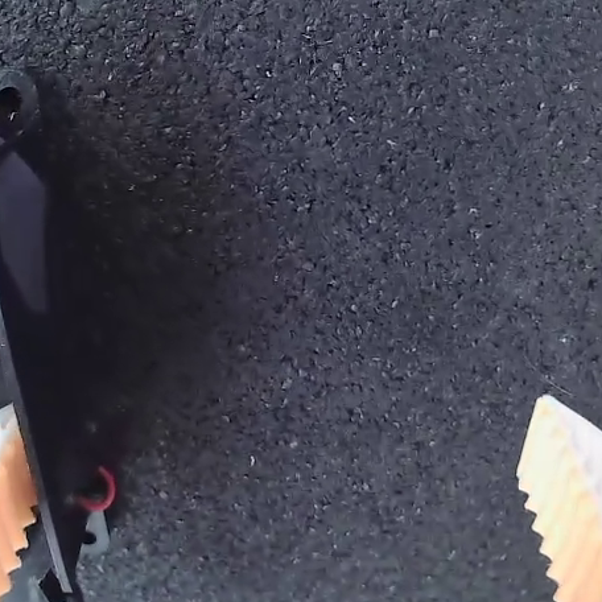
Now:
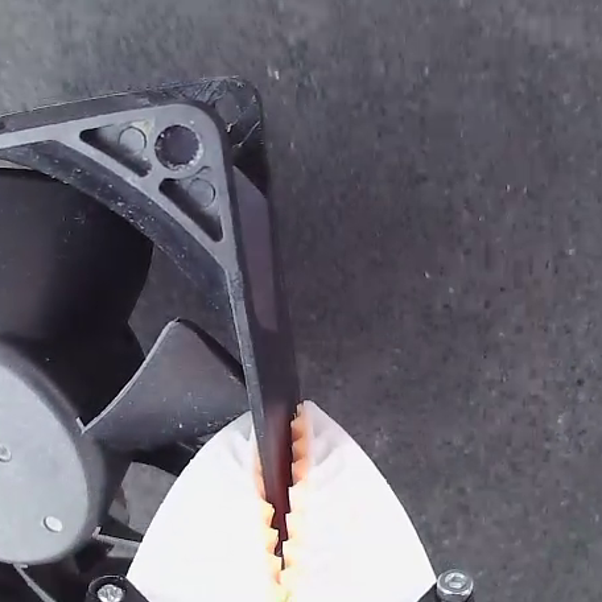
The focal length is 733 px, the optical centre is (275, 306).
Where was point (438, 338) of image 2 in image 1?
[374, 217]
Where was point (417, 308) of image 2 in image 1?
[338, 170]
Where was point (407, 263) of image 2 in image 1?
[317, 99]
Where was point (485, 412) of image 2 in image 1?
[451, 330]
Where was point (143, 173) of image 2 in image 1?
moved
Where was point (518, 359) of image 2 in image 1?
[499, 249]
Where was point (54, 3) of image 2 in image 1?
out of view
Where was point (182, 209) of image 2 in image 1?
moved
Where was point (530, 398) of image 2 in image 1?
[518, 307]
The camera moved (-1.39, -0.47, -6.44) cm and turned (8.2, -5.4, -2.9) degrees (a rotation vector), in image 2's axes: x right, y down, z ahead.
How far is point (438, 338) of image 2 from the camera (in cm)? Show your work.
Same point in image 1: (374, 217)
Lens distortion: small
Corrected for the turn = (374, 217) rotated by (-8.2, 5.4, 2.9) degrees = (446, 329)
Shift in y = 329 - 338 = -9 px, too small to triangulate
Estimated depth ~ 17.4 cm
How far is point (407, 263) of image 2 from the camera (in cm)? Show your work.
Same point in image 1: (317, 99)
Lens distortion: too large to triangulate
Estimated depth ~ 16.8 cm
